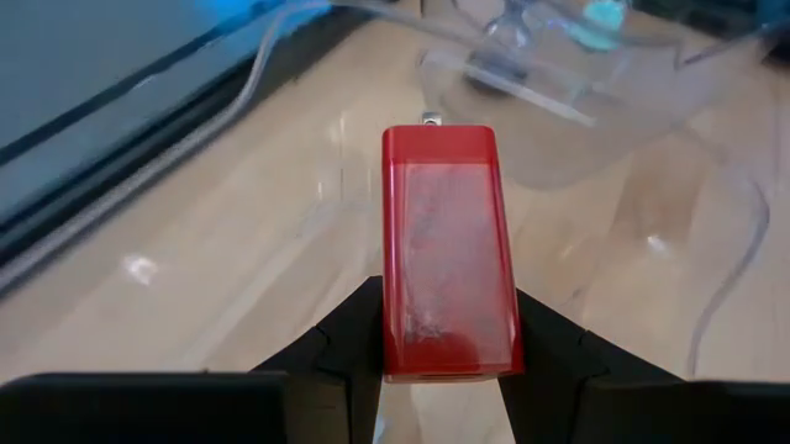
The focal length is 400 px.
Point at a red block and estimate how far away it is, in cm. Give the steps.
Pixel: (444, 248)
Edges: (451, 124), (453, 380)
Apparent size = √((453 - 451)² + (380 - 124)²) = 256 px
Physical size ≈ 5.5 cm
Distance = focal length · physical size / apparent size = 400 · 5.5 / 256 = 8.6 cm
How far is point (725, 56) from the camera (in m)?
0.37
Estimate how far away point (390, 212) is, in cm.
8.5
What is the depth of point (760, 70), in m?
0.36
